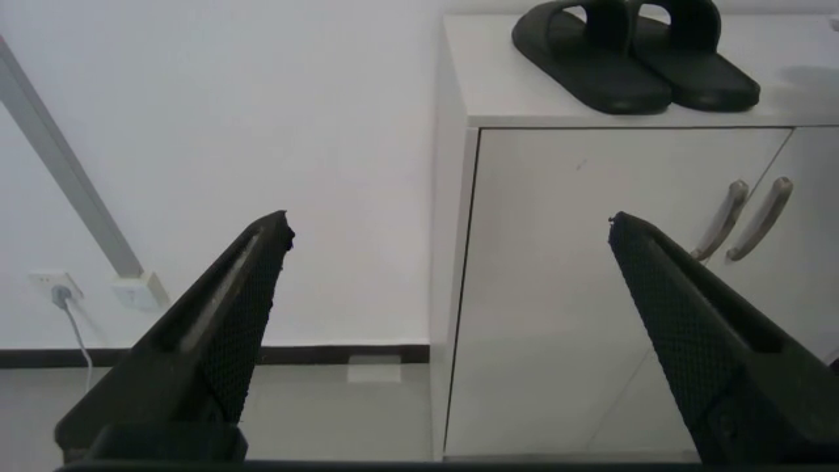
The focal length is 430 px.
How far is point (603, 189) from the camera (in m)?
0.34
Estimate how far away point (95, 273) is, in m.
0.74
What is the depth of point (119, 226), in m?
0.67
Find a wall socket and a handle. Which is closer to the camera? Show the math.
Wall socket: at (45, 279), depth ≈ 74.4 cm
Handle: at (781, 188), depth ≈ 33.8 cm
Compare the depths: 33.8 < 74.4
Closer: handle
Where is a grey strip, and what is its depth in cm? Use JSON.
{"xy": [19, 96], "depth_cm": 52.5}
